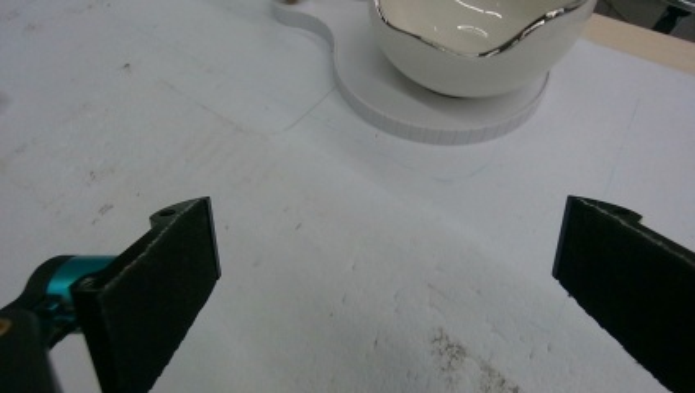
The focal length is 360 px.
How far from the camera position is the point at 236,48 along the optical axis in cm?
31.1

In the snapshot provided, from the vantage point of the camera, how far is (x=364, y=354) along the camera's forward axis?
0.179 metres

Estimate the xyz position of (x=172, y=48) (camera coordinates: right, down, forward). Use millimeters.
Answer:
(-154, -131, 314)

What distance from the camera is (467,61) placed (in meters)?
0.194

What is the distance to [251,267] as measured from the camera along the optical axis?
205 mm

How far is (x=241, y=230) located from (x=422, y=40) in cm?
15.3

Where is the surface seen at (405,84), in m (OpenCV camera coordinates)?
(0.043, -0.082, 0.261)

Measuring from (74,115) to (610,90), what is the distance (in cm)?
41.5

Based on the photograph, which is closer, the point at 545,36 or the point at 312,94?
the point at 545,36

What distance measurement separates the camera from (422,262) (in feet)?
0.668

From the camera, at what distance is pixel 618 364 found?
173 mm

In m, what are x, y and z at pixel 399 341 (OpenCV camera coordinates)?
(0.027, 0.075, 0.182)

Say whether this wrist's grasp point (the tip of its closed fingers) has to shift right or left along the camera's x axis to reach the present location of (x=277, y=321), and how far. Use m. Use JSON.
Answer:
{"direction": "left", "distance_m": 0.046}

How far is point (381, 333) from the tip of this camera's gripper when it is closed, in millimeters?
97

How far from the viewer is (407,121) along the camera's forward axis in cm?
24.3

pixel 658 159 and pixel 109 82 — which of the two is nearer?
pixel 658 159

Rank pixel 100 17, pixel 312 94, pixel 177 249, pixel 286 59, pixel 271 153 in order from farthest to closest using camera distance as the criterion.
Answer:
pixel 100 17, pixel 286 59, pixel 312 94, pixel 271 153, pixel 177 249

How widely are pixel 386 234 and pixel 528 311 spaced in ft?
0.283

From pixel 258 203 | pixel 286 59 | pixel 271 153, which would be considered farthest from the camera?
pixel 286 59

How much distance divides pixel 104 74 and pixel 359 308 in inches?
11.34

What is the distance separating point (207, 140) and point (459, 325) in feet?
0.673

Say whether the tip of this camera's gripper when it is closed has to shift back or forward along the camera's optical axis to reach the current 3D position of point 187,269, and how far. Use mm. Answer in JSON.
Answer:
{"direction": "back", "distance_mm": 34}

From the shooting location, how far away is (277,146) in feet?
0.823

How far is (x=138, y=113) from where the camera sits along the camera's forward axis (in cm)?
27.2

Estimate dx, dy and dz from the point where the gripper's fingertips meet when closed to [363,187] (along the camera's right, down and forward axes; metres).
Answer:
(0.001, -0.012, 0.119)

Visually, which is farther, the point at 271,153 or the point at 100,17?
the point at 100,17

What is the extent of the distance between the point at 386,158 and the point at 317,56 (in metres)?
0.121
